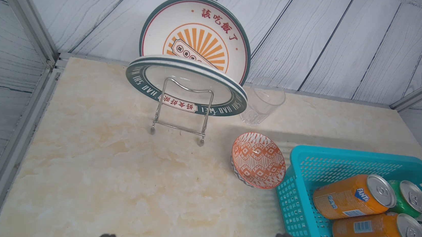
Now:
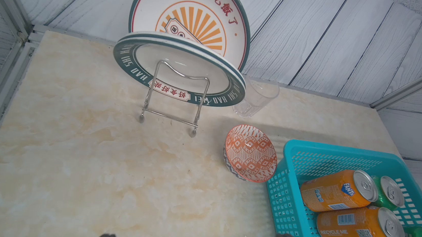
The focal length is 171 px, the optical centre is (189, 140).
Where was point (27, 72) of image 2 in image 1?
[53, 94]
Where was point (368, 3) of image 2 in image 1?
[373, 6]
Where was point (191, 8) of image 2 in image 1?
[194, 29]
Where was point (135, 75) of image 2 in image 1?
[146, 92]
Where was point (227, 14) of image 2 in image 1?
[227, 31]
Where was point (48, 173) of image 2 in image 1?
[71, 182]
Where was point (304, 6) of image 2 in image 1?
[306, 15]
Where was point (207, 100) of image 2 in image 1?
[213, 110]
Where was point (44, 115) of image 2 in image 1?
[67, 131]
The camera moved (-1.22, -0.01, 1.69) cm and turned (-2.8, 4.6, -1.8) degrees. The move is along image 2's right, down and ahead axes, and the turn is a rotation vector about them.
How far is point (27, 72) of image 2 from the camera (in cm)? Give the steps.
In image 1: (53, 94)
Lens distortion: small
Corrected for the turn = (53, 94) rotated by (2.8, -4.6, 1.8) degrees = (28, 76)
Disparity in y = 76 - 72 = 4 px, too small to triangulate
Estimated depth ≈ 32.4 cm
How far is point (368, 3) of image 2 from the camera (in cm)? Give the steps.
In image 1: (373, 6)
Lens distortion: small, but non-square pixels can throw off triangulation
Estimated depth ≈ 38.6 cm
